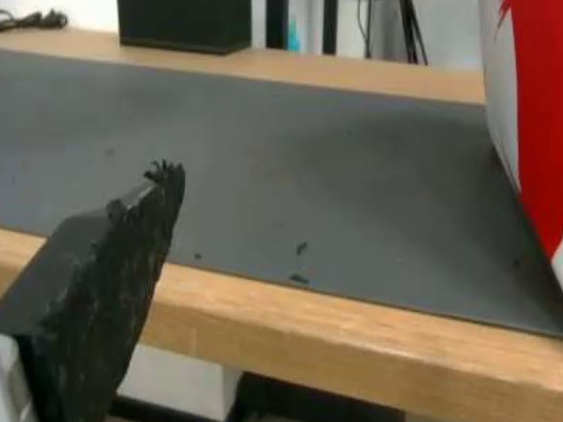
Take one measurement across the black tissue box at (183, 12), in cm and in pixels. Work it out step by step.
Real span ≈ 22.6 cm
Edges: (118, 10), (250, 16)
Apparent span = √((250 − 118)² + (16 − 10)²) = 132 px
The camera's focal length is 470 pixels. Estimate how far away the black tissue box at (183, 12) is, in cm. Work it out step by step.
Depth = focal length × real span ÷ apparent span = 470 × 22.6 ÷ 132 = 80.5 cm
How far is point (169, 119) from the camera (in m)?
0.478
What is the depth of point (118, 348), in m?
0.094
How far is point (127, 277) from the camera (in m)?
0.099
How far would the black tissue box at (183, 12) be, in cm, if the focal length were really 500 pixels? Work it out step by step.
Depth = focal length × real span ÷ apparent span = 500 × 22.6 ÷ 132 = 85.6 cm
